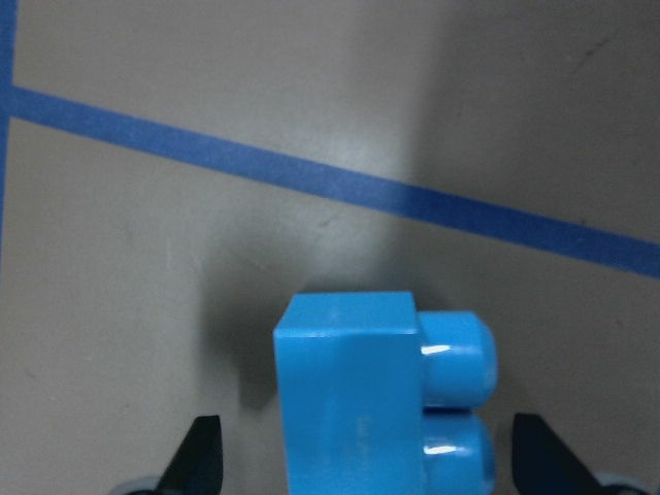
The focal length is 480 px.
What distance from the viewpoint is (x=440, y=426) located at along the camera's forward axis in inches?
5.37

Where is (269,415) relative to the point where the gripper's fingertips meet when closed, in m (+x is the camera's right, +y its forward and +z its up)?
(-0.034, 0.006, 0.000)

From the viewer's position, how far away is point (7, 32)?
144 mm

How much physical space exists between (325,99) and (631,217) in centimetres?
9.5

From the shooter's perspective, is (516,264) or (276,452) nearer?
(516,264)

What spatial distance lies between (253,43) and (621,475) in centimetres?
17.9

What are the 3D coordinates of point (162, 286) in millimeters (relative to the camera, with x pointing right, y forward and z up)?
(-57, 159, -12)

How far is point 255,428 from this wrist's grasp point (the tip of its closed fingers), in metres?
0.041

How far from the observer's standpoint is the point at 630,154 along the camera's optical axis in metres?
0.133

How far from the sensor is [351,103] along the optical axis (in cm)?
13.8

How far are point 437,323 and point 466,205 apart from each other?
37mm

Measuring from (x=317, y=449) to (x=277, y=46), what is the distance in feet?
0.371

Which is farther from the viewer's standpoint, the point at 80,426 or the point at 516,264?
the point at 80,426

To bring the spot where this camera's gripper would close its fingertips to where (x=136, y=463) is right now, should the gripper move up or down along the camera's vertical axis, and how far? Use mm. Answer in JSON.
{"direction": "down", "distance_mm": 22}

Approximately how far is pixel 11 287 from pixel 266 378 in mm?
95

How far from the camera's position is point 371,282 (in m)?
0.151

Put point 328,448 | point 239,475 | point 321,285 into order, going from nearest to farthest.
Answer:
point 328,448
point 321,285
point 239,475

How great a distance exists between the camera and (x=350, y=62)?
0.446ft

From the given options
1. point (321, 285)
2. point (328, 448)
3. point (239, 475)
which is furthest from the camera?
point (239, 475)

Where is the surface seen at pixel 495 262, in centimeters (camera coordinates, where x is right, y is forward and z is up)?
(4.9, 14.5, -0.4)

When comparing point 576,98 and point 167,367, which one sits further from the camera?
point 167,367

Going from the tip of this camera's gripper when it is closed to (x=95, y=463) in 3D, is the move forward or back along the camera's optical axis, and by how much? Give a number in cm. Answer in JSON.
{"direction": "forward", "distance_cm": 2.0}

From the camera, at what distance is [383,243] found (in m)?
0.147

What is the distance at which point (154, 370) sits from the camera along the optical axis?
0.549ft

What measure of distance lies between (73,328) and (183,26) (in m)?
0.108

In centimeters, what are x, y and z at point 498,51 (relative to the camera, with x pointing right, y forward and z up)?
(4.6, 13.1, 5.4)

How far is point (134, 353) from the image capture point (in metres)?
0.167
